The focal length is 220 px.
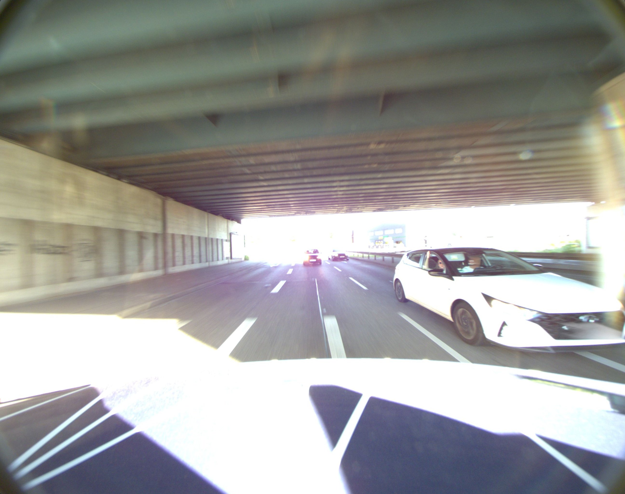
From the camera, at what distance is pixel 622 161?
451 centimetres

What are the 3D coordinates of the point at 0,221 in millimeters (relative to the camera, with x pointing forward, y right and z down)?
(5935, -8473, -747)

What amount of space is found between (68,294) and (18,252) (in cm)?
193

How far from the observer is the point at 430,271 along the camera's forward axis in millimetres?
5370

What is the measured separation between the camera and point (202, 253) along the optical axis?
16757 millimetres

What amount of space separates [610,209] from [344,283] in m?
7.63

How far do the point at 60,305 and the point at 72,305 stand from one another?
1.14 ft

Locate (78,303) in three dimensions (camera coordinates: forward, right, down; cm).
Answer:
(693, -741, 169)

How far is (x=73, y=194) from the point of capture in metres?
7.81

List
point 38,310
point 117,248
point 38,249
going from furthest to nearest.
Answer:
point 117,248 → point 38,249 → point 38,310

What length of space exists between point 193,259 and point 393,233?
195 feet

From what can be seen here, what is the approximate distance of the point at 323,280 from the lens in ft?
36.4

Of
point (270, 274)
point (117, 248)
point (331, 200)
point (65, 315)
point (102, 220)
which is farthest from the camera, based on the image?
point (331, 200)

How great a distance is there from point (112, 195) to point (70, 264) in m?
3.28

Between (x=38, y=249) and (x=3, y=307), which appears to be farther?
(x=38, y=249)

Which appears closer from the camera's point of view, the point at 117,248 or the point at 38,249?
the point at 38,249

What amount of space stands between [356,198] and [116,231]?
13605mm

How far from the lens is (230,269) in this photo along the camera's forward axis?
1697cm

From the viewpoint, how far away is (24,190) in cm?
645

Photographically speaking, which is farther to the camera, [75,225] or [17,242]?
[75,225]

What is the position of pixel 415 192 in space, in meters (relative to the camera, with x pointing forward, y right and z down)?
(14.81, 6.87, -3.83)

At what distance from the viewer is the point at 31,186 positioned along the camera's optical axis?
21.7 ft

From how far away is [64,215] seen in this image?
7504 mm
